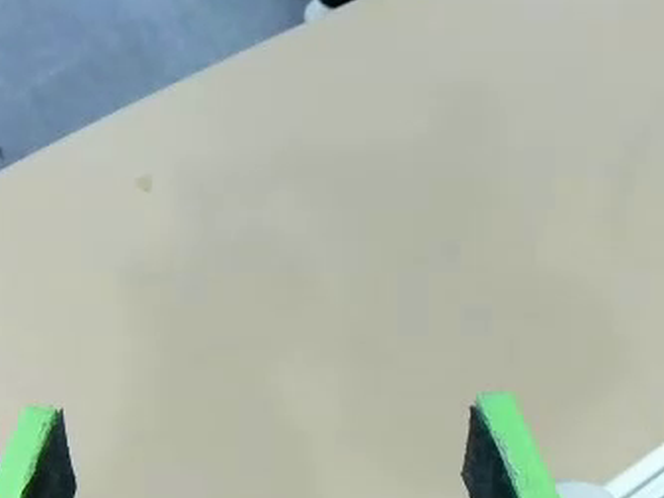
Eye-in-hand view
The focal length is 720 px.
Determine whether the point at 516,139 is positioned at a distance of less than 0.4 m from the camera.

no

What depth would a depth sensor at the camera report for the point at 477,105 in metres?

0.772 m or so.

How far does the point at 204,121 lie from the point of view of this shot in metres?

0.776 m.

